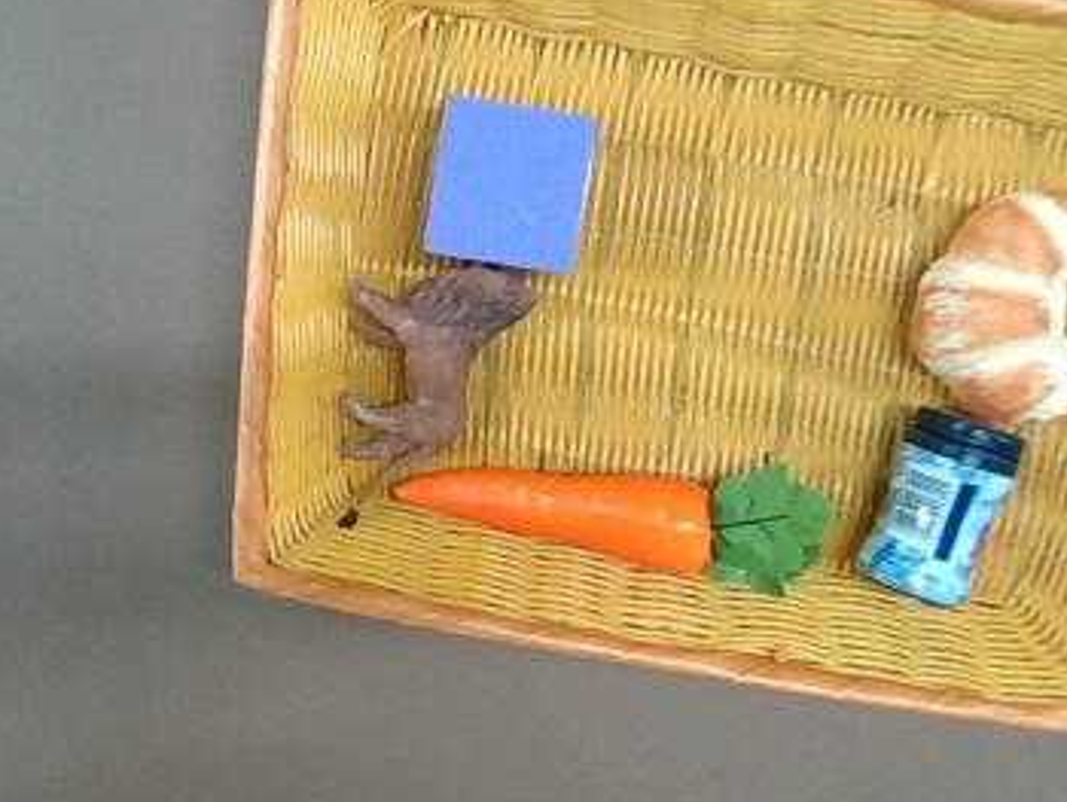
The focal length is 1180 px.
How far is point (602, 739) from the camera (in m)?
0.570
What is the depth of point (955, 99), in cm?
49.2
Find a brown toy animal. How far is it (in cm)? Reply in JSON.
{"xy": [458, 309], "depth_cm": 50.5}
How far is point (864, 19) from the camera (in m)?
0.454
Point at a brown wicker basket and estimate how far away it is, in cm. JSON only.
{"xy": [803, 111], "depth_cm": 50.7}
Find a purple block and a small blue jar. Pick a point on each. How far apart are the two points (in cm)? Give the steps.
Purple block: at (513, 163), depth ≈ 46.2 cm
Small blue jar: at (952, 483), depth ≈ 49.3 cm
Difference in the image plane ≈ 22.3 cm
Depth difference = 49.3 - 46.2 = 3.1 cm
Straight-line distance = √(difference in the image plane² + depth difference²) = √(22.3² + 3.1²) = 22.5 cm
